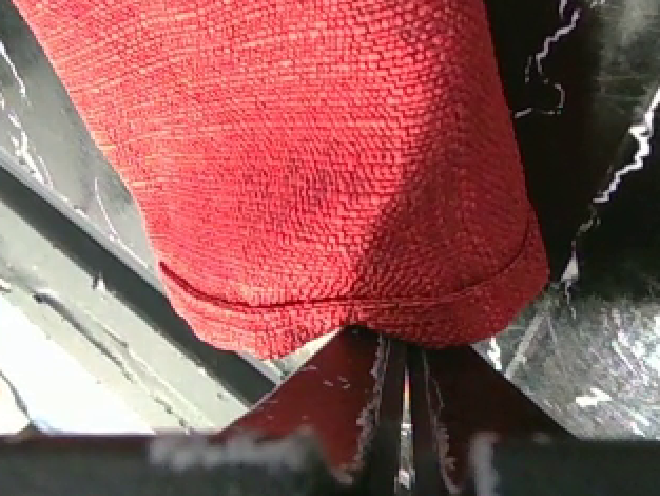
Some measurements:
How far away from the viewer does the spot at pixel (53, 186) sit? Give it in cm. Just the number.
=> 26.4
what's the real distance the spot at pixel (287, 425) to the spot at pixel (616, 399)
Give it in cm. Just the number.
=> 7.0
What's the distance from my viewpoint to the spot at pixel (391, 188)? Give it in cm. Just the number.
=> 9.7
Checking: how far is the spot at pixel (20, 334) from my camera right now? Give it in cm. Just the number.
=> 50.3
